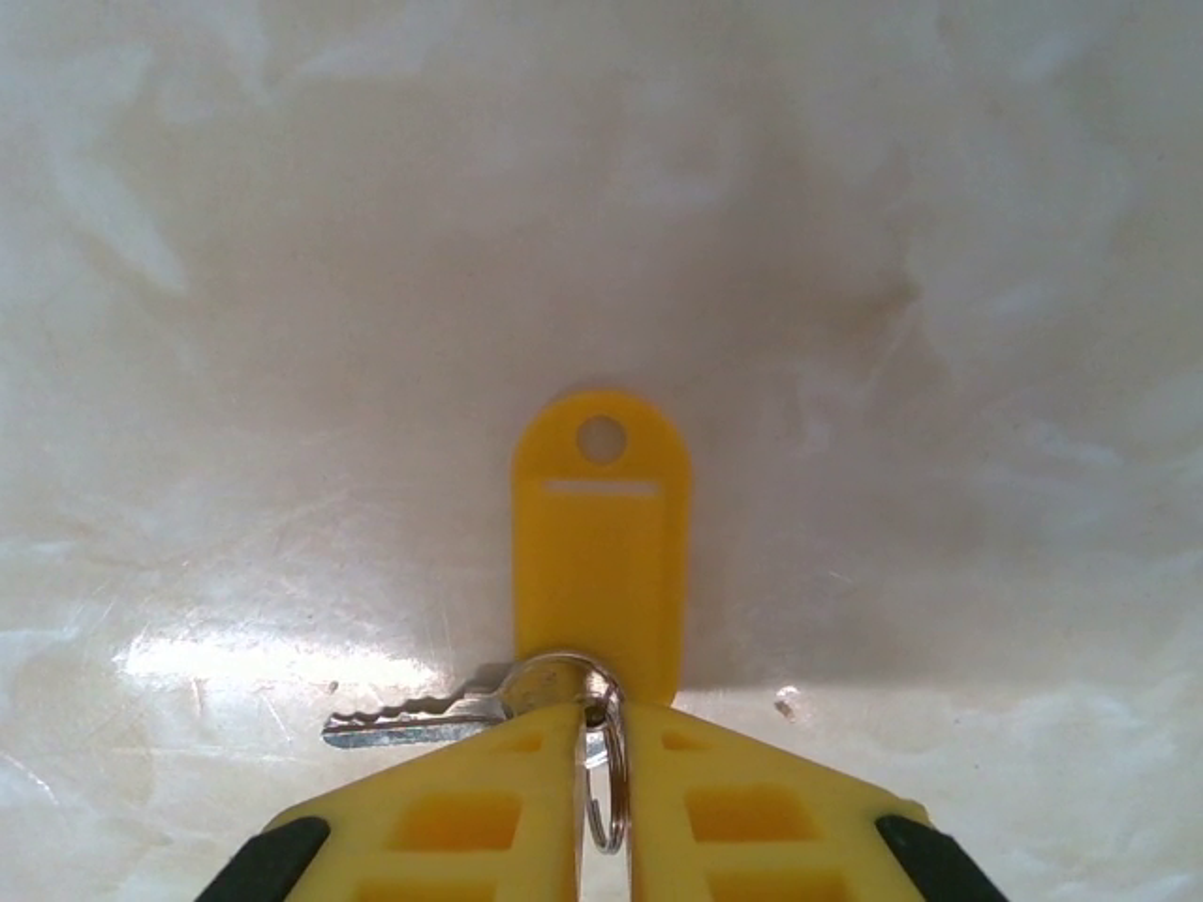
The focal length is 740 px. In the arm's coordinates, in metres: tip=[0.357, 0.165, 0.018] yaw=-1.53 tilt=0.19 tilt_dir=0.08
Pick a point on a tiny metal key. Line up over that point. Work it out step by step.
Tiny metal key: pixel (405, 716)
Spot straight below the gripper: (606, 707)
Gap right in the image ~ -0.028 m
Gap up in the image ~ -0.003 m
Image right, in the arm's axes = (cos(yaw), sin(yaw)) = (cos(-1.53), sin(-1.53)) = (0.041, -0.999)
Image up, in the arm's axes = (-sin(yaw), cos(yaw)) = (0.999, 0.041)
Move = gap right * image right + gap up * image up = -0.028 * (0.041, -0.999) + (-0.003) * (0.999, 0.041) = (-0.004, 0.028) m
Goal = tip + move = (0.357, 0.165) + (-0.004, 0.028) = (0.353, 0.193) m
Distance to move = sqrt((-0.004)**2 + 0.028**2) = 0.028 m
Lined up already (within 0.02 m)? 0.028 >= 0.02, so no
